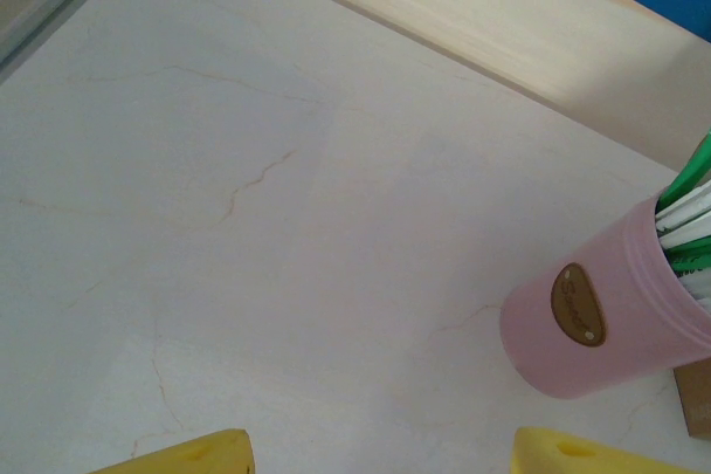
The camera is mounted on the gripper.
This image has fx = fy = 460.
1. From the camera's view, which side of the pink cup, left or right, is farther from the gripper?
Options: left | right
right
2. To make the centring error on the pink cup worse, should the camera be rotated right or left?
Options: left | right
left
